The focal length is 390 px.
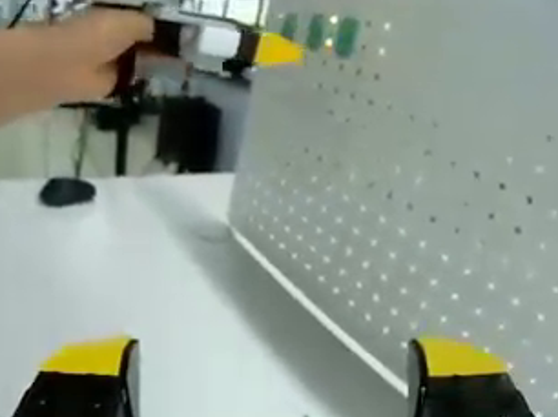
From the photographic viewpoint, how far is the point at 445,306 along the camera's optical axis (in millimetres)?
313

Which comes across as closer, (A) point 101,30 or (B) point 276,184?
(A) point 101,30

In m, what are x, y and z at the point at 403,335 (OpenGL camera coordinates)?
(0.121, -0.127, -0.350)

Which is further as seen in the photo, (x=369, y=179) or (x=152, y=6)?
(x=369, y=179)

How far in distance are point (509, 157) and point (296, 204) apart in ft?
0.863

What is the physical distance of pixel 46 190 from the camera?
0.529 metres

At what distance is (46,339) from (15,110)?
22.0 cm

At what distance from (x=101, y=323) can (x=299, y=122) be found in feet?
1.038

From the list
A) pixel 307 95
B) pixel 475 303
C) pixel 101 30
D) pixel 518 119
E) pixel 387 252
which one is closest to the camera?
pixel 101 30

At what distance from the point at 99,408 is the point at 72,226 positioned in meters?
0.499

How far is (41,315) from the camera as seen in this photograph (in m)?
0.334

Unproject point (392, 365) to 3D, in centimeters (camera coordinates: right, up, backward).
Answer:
(11.6, -16.3, -36.3)

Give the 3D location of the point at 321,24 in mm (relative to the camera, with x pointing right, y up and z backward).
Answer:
(49, 206, -399)

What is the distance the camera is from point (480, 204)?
0.919 feet

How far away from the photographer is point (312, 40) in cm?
41.6

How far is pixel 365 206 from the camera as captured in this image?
0.380 metres

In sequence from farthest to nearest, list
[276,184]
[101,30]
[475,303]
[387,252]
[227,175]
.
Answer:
[227,175]
[276,184]
[387,252]
[475,303]
[101,30]

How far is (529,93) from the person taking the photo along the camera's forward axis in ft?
0.767

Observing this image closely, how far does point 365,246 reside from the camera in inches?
15.09

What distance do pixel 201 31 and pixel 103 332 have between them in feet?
0.970

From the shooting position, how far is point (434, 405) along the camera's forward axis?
0.074 meters

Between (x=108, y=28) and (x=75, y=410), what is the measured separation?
0.781ft

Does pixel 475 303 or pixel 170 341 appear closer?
pixel 475 303
